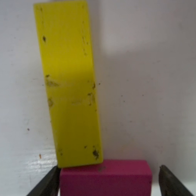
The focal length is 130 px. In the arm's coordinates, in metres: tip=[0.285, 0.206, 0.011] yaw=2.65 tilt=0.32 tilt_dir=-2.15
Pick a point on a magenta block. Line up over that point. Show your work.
Magenta block: pixel (106, 185)
Where the gripper would land: (107, 172)
Error right in the picture ~ -0.001 m
Error up in the picture ~ 0.005 m (as if seen from straight overhead; perspective puts the point's pixel below the landing spot)
Picture right, in the arm's axes = (cos(yaw), sin(yaw)) = (cos(2.65), sin(2.65)) = (-0.882, 0.472)
Picture up, in the arm's axes = (-sin(yaw), cos(yaw)) = (-0.472, -0.882)
Move = error right * picture right + error up * picture up = -0.001 * (-0.882, 0.472) + 0.005 * (-0.472, -0.882) = (-0.001, -0.005) m
Goal = tip + move = (0.285, 0.206) + (-0.001, -0.005) = (0.284, 0.201) m
Distance to move = sqrt((-0.001)**2 + (-0.005)**2) = 0.005 m
Lined up before the move (within 0.02 m)? 0.005 < 0.02, so yes
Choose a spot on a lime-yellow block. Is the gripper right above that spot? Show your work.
Lime-yellow block: pixel (68, 84)
Where the gripper would land: (107, 172)
Error right in the picture ~ -0.023 m
Error up in the picture ~ 0.060 m
Picture right, in the arm's axes = (cos(yaw), sin(yaw)) = (cos(2.65), sin(2.65)) = (-0.882, 0.472)
Picture up, in the arm's axes = (-sin(yaw), cos(yaw)) = (-0.472, -0.882)
Move = error right * picture right + error up * picture up = -0.023 * (-0.882, 0.472) + 0.060 * (-0.472, -0.882) = (-0.008, -0.064) m
Goal = tip + move = (0.285, 0.206) + (-0.008, -0.064) = (0.277, 0.142) m
Distance to move = sqrt((-0.008)**2 + (-0.064)**2) = 0.064 m
Lined up (within 0.02 m)? 0.064 >= 0.02, so no
